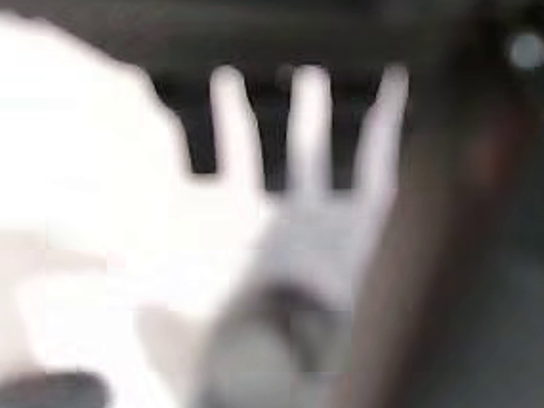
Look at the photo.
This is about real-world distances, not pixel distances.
Straight-line distance, the spot at (375, 103) to the spot at (260, 115): 3 centimeters.
Straight-line distance, the spot at (445, 42) to the spot at (340, 387): 5 centimeters.
Straight-line distance, the spot at (376, 311) to the spot at (428, 82): 3 centimeters.
The spot at (376, 311) has a depth from the camera of 7 centimeters.
Weighing the spot at (260, 115) against the spot at (392, 277) for camera distance, the nearer is the spot at (392, 277).
Along the camera's viewing axis, the spot at (428, 82) is 6 centimeters out.
